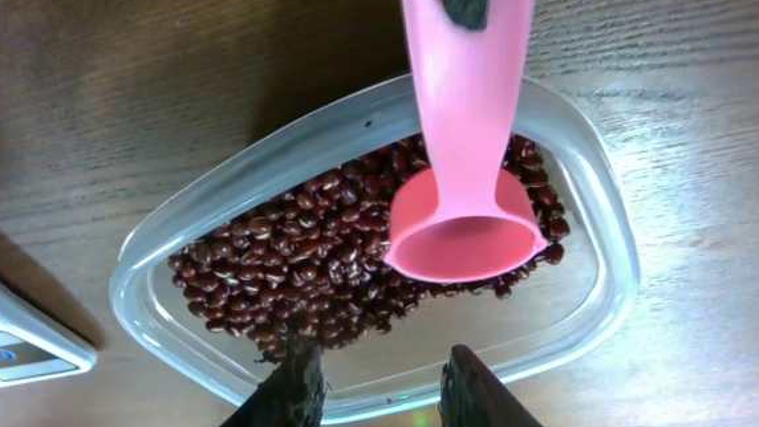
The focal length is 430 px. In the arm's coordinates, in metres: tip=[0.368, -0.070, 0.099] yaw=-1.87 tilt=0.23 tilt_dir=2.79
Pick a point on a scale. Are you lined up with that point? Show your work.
Scale: at (24, 349)
Where the gripper would land: (390, 218)
Offset right in the image: about -0.221 m
Offset up in the image: about -0.141 m
Image right, in the arm's axes = (cos(yaw), sin(yaw)) = (cos(-1.87), sin(-1.87)) = (-0.295, -0.956)
Image up, in the arm's axes = (-sin(yaw), cos(yaw)) = (0.956, -0.295)
Move = offset right * image right + offset up * image up = -0.221 * (-0.295, -0.956) + (-0.141) * (0.956, -0.295) = (-0.070, 0.253) m
New position = tip + move = (0.368, -0.070) + (-0.070, 0.253) = (0.298, 0.183) m
Distance to move = sqrt((-0.070)^2 + 0.253^2) = 0.263 m
Lined up (within 0.02 m)? 0.263 >= 0.02, so no
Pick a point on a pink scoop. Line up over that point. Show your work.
Pink scoop: at (466, 235)
Where the gripper would land: (390, 218)
Offset right in the image: about 0.026 m
Offset up in the image: about -0.010 m
Image right, in the arm's axes = (cos(yaw), sin(yaw)) = (cos(-1.87), sin(-1.87)) = (-0.295, -0.956)
Image up, in the arm's axes = (-sin(yaw), cos(yaw)) = (0.956, -0.295)
Move = offset right * image right + offset up * image up = 0.026 * (-0.295, -0.956) + (-0.010) * (0.956, -0.295) = (-0.017, -0.022) m
New position = tip + move = (0.368, -0.070) + (-0.017, -0.022) = (0.351, -0.092) m
Distance to move = sqrt((-0.017)^2 + (-0.022)^2) = 0.028 m
Lined up before moving (within 0.02 m)? 0.028 >= 0.02, so no
